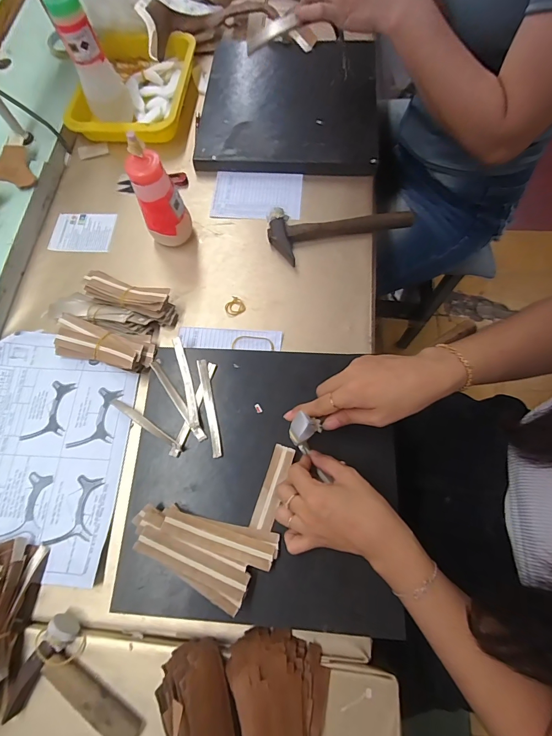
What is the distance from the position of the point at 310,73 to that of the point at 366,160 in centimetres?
22.3

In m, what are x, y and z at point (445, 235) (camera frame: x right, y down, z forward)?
(0.320, -0.250, 0.655)

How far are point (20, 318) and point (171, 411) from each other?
0.974 feet

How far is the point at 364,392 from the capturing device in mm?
338

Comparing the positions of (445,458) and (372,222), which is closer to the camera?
(445,458)

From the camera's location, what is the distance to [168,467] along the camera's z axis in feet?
1.333

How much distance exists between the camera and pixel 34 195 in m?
0.548

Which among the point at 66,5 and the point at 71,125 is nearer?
the point at 66,5

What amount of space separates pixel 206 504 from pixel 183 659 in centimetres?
14.2

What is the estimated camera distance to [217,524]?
382 mm

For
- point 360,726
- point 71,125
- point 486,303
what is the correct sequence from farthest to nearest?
point 486,303 → point 71,125 → point 360,726

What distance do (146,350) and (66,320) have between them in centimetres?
11.9

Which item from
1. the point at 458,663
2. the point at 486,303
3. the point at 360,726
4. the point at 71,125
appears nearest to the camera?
the point at 458,663

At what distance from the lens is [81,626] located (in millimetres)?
378

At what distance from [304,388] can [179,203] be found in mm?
316

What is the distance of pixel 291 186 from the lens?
563 mm

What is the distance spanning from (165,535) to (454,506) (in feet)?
1.128

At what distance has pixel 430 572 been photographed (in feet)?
1.008

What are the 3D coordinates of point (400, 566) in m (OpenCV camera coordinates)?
(0.111, 0.176, 0.308)

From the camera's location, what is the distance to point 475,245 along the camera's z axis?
0.678m

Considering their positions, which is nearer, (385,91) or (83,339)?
(83,339)

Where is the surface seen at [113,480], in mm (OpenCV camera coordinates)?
(-200, 138, 427)

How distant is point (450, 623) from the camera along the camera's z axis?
293 mm
